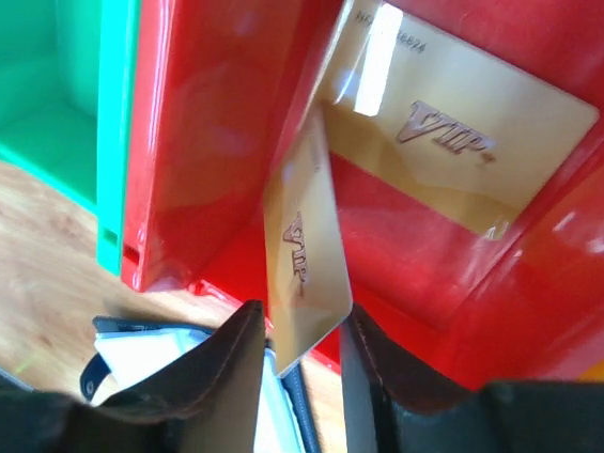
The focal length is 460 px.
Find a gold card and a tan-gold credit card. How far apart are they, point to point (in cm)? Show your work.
Gold card: pixel (448, 122), depth ≈ 15.3 cm
Tan-gold credit card: pixel (310, 296), depth ≈ 13.6 cm
Offset across the image ≈ 7.3 cm
Depth offset = 15.3 − 13.6 = 1.7 cm
Distance = √(offset across the image² + depth offset²) = √(7.3² + 1.7²) = 7.5 cm
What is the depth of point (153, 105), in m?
0.107
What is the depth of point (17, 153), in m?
0.208
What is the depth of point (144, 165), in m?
0.119
